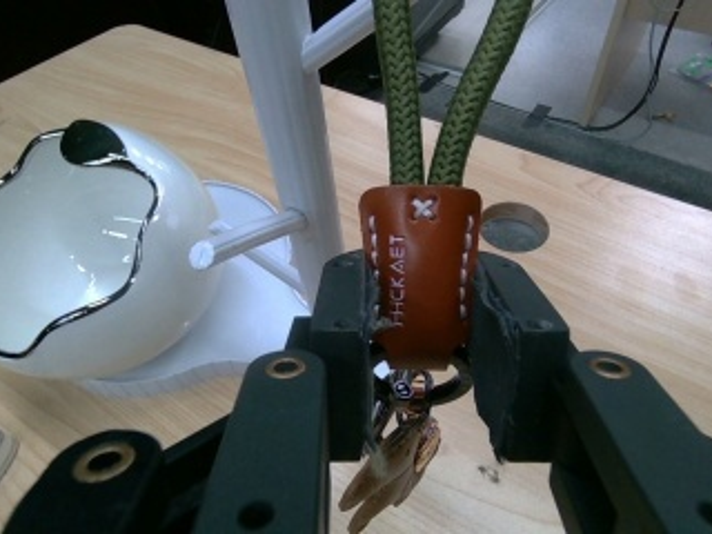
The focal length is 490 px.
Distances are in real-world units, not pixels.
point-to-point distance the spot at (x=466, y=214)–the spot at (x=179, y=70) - 52.1 centimetres
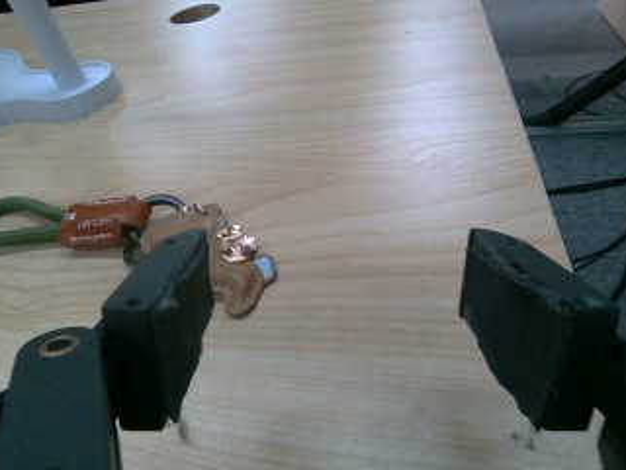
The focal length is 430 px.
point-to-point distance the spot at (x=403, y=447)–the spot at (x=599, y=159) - 128.5 centimetres
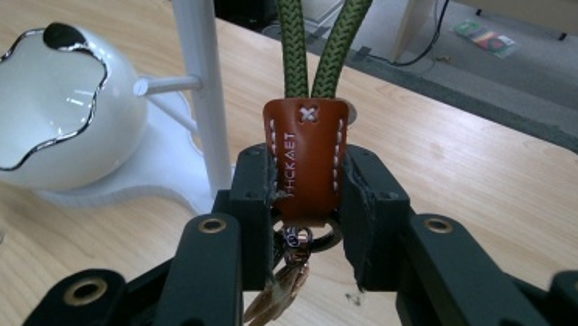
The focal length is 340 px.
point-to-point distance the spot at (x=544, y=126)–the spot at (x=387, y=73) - 65.2 centimetres
